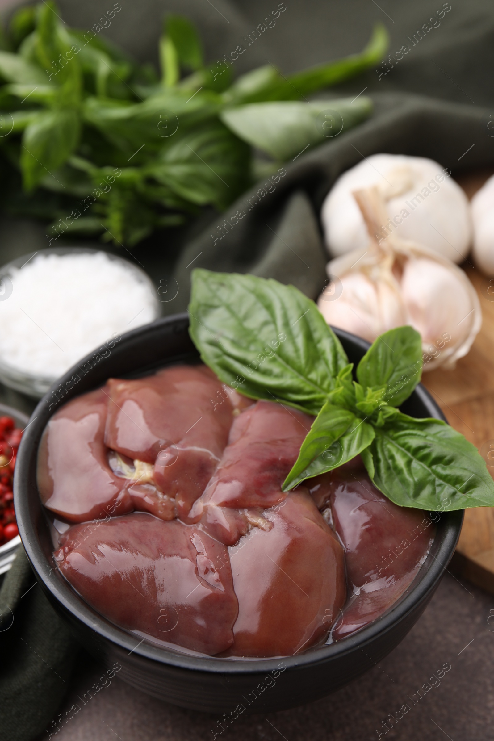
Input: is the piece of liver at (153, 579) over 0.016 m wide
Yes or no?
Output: Yes
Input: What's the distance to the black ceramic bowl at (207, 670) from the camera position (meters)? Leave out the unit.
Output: 0.256
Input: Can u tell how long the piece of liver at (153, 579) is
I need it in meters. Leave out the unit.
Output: 0.053
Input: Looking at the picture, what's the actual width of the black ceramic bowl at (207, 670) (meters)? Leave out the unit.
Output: 0.114
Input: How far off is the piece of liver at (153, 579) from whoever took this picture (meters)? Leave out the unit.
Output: 0.272
